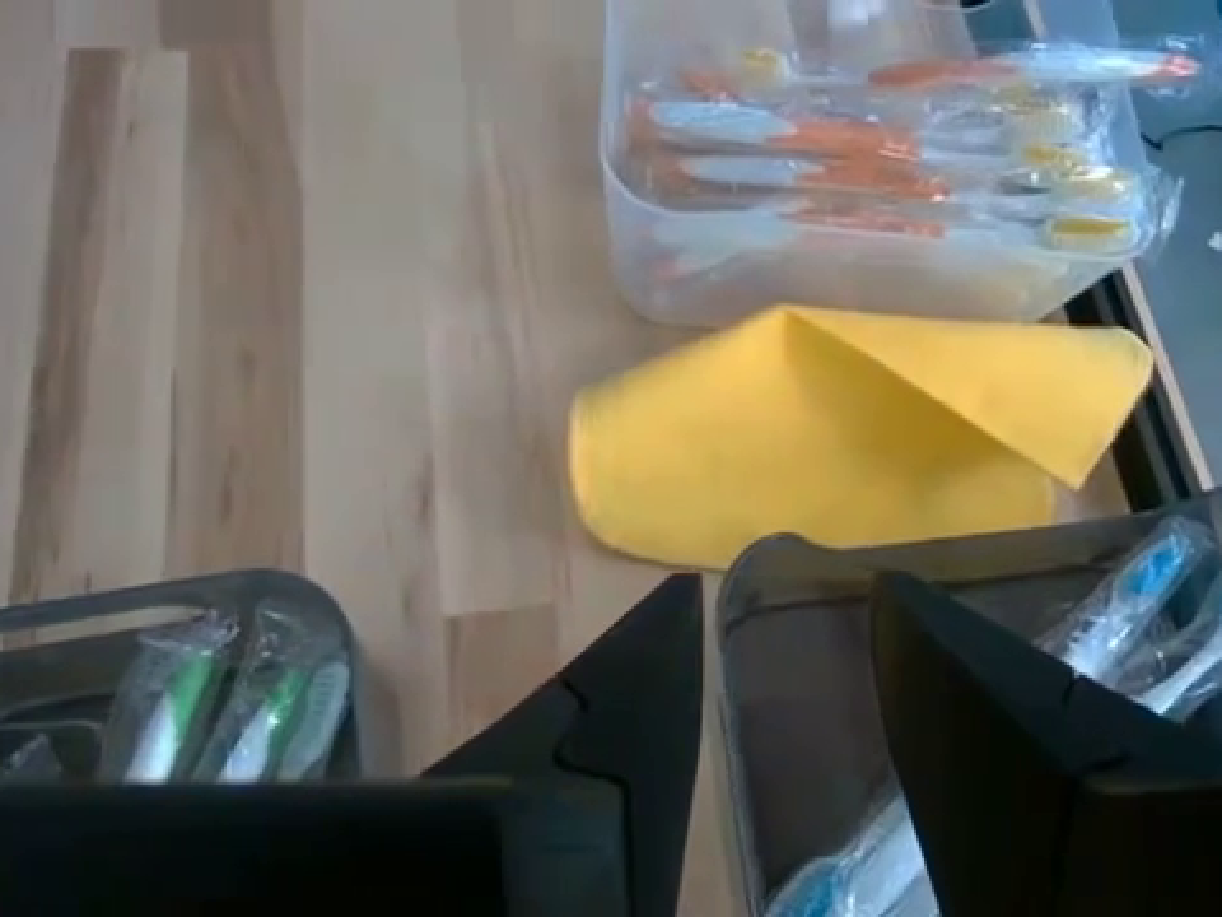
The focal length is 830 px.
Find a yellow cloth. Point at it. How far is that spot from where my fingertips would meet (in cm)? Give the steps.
Where the fingertips would meet: pixel (800, 600), depth ≈ 10.9 cm
Yellow cloth: pixel (843, 429), depth ≈ 32.0 cm
Ahead = object depth − fingertip depth = 32.0 − 10.9 = 21.1 cm
Right of the fingertips ≈ 3.7 cm
Down from the fingertips ≈ -3.0 cm
Straight-line distance = √(ahead² + right² + down²) = √(21.1² + 3.7² + (-3.0)²) = 21.6 cm
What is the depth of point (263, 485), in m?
0.286
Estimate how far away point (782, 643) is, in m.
0.297
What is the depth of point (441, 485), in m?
0.297
